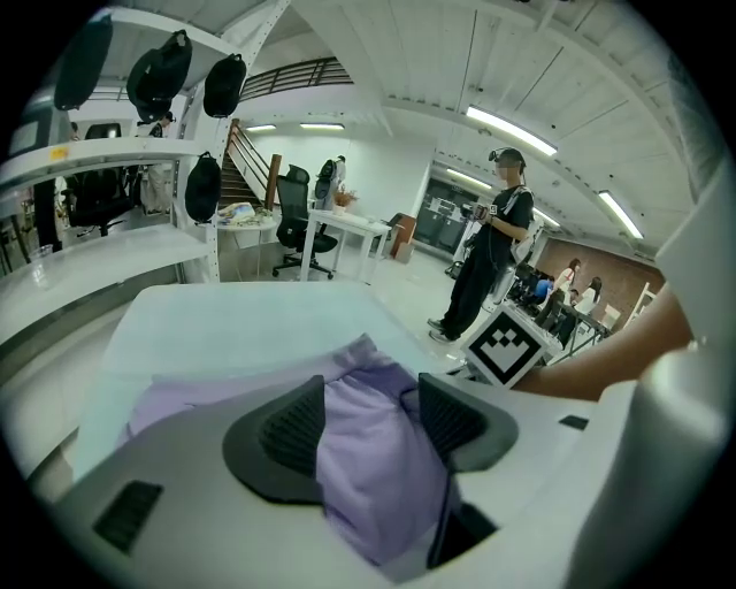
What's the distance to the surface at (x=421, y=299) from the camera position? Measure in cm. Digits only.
230.8
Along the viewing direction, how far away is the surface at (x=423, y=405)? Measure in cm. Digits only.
8.3
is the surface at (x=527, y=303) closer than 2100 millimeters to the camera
Nope
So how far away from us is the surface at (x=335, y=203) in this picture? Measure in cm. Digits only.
135.9
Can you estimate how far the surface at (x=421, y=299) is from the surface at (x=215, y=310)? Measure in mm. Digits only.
2275
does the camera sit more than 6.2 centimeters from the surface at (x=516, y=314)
Yep
